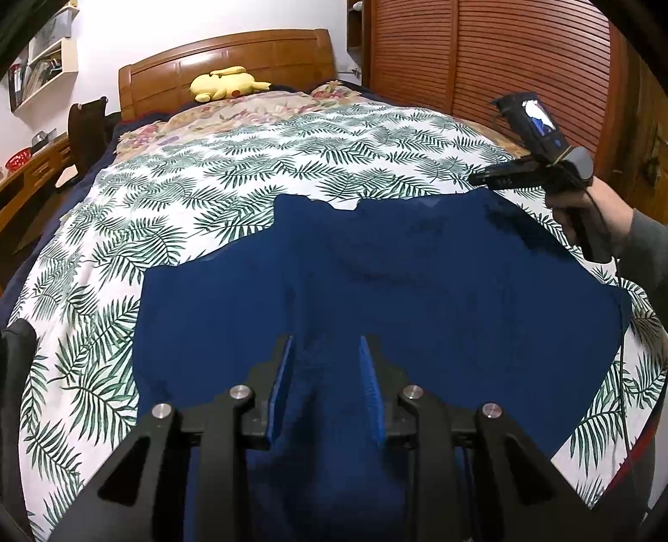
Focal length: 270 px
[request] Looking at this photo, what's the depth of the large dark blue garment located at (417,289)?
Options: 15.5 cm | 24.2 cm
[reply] 24.2 cm
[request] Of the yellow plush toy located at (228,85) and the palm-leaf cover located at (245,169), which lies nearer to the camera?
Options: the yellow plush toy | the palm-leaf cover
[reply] the palm-leaf cover
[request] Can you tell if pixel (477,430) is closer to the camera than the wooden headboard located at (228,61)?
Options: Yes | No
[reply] Yes
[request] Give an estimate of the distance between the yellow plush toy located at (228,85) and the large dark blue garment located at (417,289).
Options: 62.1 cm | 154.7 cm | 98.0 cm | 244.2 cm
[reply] 154.7 cm
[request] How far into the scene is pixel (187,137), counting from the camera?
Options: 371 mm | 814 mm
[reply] 814 mm
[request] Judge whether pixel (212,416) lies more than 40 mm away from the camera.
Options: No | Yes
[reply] Yes
